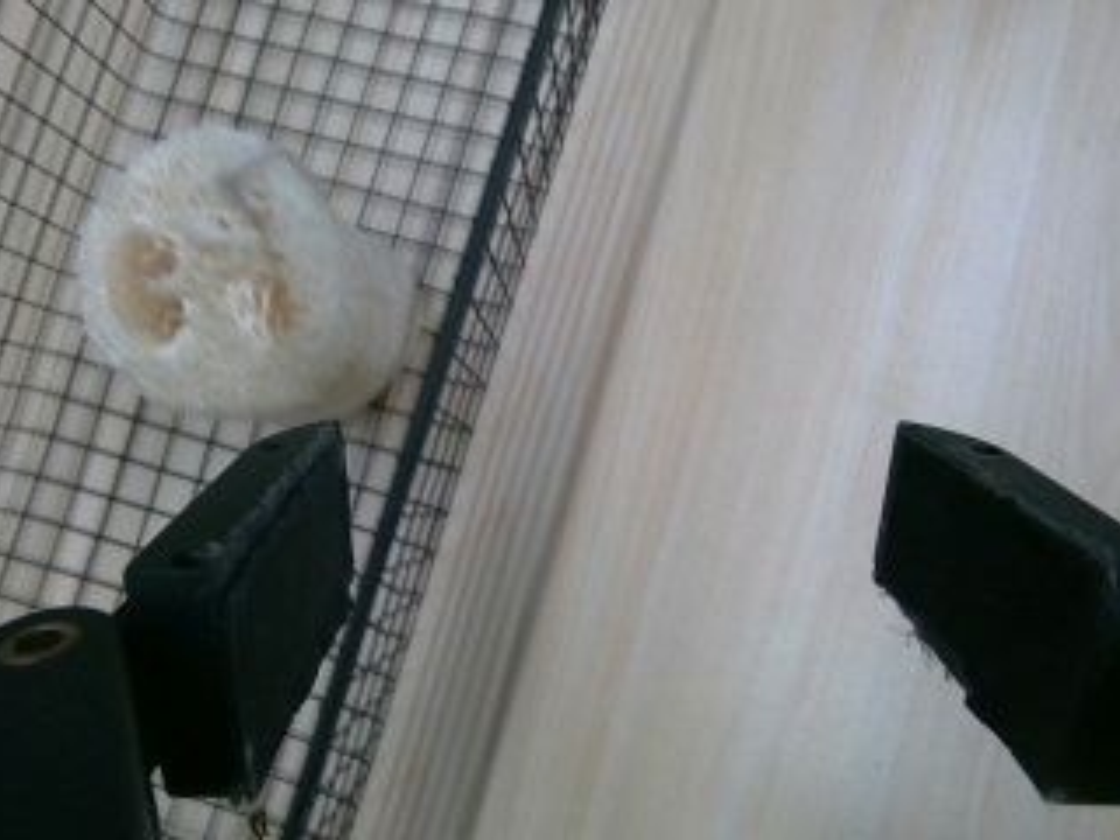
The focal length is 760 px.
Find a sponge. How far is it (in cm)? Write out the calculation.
Position in the image: (236, 271)
Opposite edges: (145, 395), (325, 200)
Apparent size = sqrt((325 - 145)^2 + (395 - 200)^2) = 265 px
Physical size: about 5.9 cm
Distance from the camera = focal length * physical size / apparent size = 760 * 5.9 / 265 = 16.9 cm
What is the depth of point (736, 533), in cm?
22.9
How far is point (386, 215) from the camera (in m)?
0.244
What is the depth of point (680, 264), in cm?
23.7
